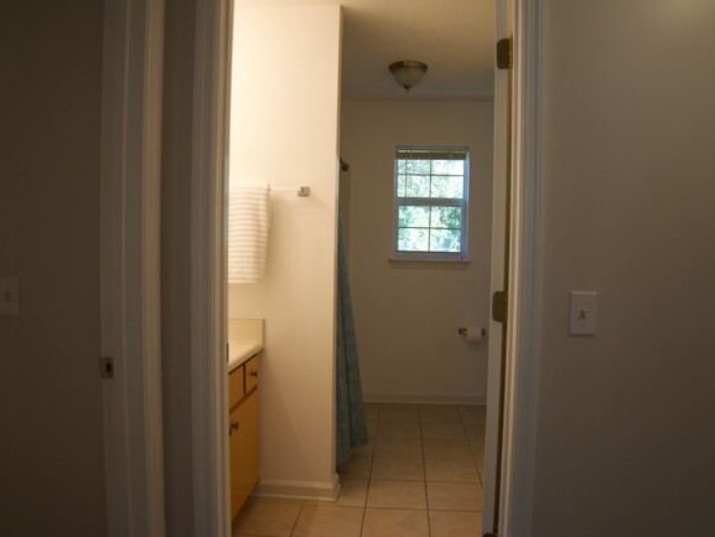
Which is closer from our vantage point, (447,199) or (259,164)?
(259,164)

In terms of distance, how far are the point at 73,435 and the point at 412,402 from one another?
9.16 ft

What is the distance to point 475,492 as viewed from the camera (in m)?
2.15

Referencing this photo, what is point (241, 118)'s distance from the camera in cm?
204

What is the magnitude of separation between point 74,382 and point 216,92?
811 millimetres

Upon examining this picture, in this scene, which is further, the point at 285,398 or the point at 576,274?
the point at 285,398

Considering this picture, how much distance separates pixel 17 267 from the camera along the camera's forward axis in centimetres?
108

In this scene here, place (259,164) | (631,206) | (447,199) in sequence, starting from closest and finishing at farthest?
1. (631,206)
2. (259,164)
3. (447,199)

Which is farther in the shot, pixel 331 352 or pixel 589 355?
pixel 331 352

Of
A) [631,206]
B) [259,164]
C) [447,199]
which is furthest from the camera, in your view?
[447,199]

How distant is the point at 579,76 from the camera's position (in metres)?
1.00

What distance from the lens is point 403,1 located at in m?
1.96

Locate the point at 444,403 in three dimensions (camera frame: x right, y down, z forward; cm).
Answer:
(73, 114, 347)

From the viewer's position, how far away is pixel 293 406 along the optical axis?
6.78 feet

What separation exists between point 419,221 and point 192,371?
2.67m

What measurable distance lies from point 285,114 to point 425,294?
195 cm

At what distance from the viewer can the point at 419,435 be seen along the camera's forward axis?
2.87 m

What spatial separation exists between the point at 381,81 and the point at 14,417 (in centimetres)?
278

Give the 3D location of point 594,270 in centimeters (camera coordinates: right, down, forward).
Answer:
(59, 1, 102)

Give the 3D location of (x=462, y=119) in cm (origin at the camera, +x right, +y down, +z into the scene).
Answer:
(86, -121, 336)

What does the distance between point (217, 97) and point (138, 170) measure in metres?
0.27

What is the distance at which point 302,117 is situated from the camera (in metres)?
2.01

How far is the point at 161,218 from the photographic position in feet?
3.51
